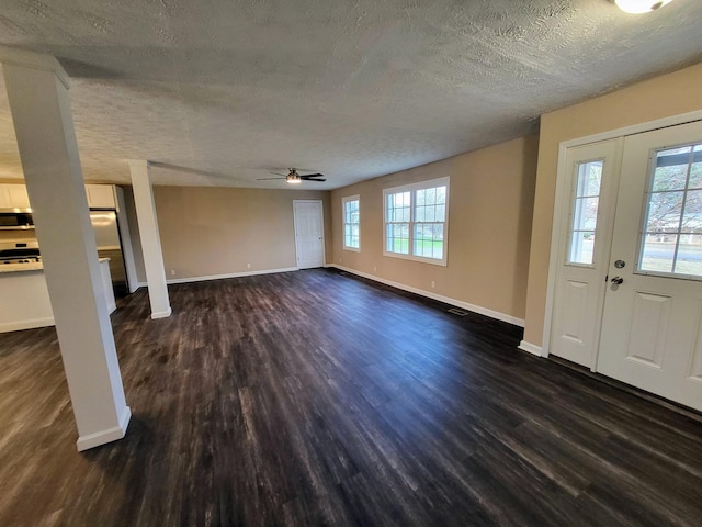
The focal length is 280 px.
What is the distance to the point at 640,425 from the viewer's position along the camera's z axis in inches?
75.9

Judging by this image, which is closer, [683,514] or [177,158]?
[683,514]

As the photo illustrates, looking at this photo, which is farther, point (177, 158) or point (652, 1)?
point (177, 158)

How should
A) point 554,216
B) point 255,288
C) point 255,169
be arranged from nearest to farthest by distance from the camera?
point 554,216
point 255,169
point 255,288

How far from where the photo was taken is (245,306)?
15.9 ft

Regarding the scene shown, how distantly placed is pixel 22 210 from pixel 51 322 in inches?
105

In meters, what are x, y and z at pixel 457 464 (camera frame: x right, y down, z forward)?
(0.64, 1.20, 1.64)

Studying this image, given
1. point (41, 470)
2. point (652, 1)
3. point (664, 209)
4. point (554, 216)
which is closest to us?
point (652, 1)

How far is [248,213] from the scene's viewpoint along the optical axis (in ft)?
24.1

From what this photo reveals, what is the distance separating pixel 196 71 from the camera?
1770 millimetres

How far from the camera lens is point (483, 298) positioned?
4094mm

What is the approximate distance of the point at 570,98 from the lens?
2330 millimetres

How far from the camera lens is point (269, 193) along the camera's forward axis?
7.51 metres

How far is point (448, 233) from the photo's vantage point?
4570 mm

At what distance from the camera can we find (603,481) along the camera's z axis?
153 centimetres

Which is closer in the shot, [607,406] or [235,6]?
[235,6]

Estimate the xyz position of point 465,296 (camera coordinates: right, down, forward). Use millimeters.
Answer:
(1813, 529, 4367)

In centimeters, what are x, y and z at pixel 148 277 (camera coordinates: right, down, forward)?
(-308, 21, 421)

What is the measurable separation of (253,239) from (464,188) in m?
5.51

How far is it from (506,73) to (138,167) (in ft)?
15.2

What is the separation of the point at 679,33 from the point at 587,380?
2509 mm

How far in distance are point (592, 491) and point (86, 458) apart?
299 cm

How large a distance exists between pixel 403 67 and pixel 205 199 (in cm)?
646
